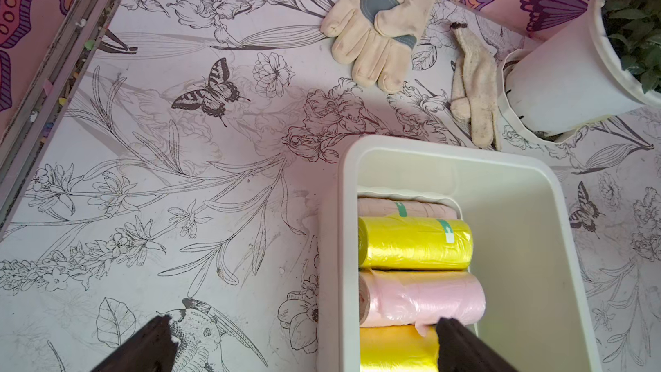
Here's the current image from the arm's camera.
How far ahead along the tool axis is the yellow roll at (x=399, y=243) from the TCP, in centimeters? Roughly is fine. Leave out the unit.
15
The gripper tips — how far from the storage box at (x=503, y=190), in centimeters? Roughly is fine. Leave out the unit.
28
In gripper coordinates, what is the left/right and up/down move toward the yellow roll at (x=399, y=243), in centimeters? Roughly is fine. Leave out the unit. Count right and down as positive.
[9, 8]
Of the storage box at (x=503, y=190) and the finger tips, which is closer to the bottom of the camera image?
the finger tips
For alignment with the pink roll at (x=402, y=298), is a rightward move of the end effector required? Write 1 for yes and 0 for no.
1
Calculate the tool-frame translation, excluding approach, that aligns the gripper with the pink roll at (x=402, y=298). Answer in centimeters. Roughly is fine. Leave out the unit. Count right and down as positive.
[8, 11]
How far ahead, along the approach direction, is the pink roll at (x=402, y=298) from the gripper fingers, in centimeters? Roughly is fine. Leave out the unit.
11
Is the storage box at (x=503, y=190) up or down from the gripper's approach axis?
down
